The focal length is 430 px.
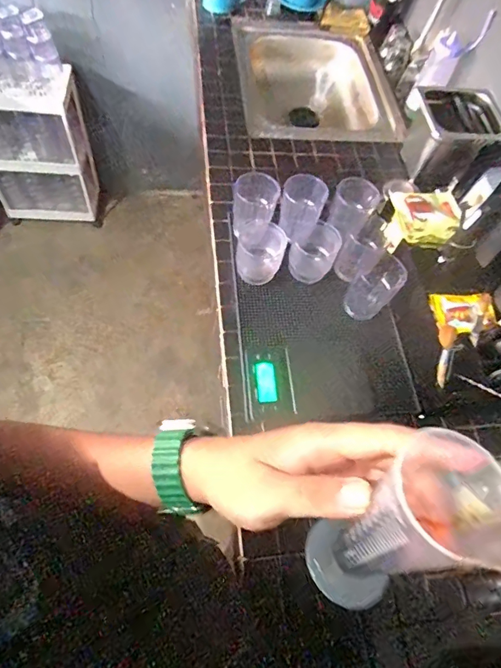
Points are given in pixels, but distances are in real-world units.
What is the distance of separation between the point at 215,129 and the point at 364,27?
0.633 m

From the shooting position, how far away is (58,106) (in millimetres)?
1591

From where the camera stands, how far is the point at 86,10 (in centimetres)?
155.4

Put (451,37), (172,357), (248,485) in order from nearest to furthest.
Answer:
(248,485) → (451,37) → (172,357)

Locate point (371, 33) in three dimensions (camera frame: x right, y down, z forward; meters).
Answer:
(0.367, -0.912, 1.316)

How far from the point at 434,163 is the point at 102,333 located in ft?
4.281

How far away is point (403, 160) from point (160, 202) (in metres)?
1.322

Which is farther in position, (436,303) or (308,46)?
(308,46)

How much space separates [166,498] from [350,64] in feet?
4.679

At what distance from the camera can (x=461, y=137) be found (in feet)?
3.021

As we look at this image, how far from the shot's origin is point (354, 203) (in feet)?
2.638

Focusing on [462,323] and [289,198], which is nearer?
[462,323]

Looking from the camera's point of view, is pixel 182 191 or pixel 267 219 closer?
pixel 267 219

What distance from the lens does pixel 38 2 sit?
1.527 meters

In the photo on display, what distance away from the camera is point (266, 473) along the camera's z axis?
23.7 centimetres

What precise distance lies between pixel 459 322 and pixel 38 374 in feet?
4.811

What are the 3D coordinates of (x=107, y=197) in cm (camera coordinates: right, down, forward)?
(-68.3, -65.2, 207.5)

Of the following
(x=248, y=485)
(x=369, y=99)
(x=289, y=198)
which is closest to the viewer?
(x=248, y=485)

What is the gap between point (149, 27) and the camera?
153.3 cm

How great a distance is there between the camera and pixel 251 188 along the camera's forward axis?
0.808 m

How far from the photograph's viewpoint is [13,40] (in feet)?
4.714

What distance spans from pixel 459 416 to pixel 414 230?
0.335 meters

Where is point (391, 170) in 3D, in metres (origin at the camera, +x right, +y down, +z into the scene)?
(0.353, -0.407, 1.083)
